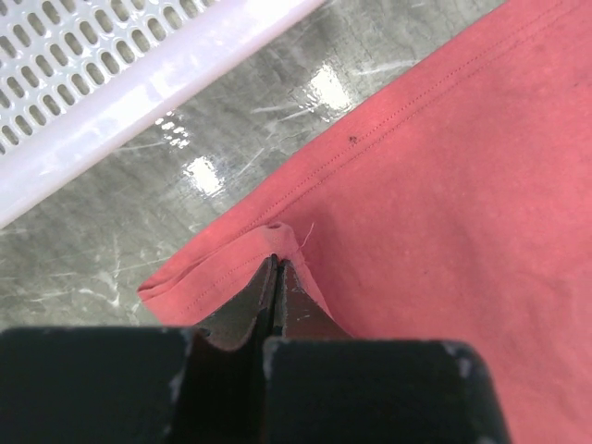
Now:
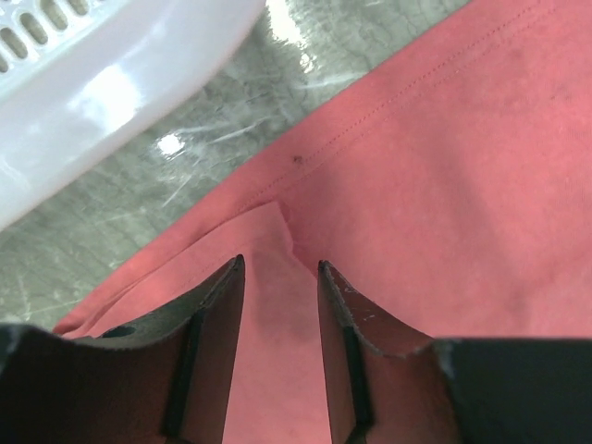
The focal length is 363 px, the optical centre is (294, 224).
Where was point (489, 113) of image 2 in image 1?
[518, 99]
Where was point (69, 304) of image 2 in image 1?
[152, 263]
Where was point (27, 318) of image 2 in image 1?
[115, 275]
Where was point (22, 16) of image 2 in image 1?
[152, 22]
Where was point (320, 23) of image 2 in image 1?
[374, 22]
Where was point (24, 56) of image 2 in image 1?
[147, 52]
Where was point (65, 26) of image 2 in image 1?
[180, 29]
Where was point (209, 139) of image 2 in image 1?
[280, 117]
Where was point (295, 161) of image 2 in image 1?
[351, 141]
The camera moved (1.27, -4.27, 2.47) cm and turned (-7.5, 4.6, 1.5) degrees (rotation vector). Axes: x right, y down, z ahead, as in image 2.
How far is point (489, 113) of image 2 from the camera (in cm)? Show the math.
Match in image 1: (518, 99)
Lens distortion: small
Without the rotation = (518, 99) rotated by (7.5, -4.6, -1.5) degrees = (487, 45)
Parallax in y = 45 - 113 = -68 px
Pixels from centre = 45 - 224 = -179 px
Depth = (focal length · move down - pixels from centre · move ahead) / parallax = (363 · (-4.27) - (-179) · 2.47) / (-68) = (-1550.01 - (-442.13)) / (-68) = -1107.88 / (-68) = 16.3 cm
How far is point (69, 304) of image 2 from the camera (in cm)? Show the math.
Match in image 1: (152, 263)
Lens distortion: small
Without the rotation = (152, 263) rotated by (7.5, -4.6, -1.5) degrees = (119, 220)
Parallax in y = 220 - 304 = -84 px
Pixels from centre = 220 - 224 = -4 px
Depth = (focal length · move down - pixels from centre · move ahead) / parallax = (363 · (-4.27) - (-4) · 2.47) / (-84) = (-1550.01 - (-9.88)) / (-84) = -1540.13 / (-84) = 18.3 cm
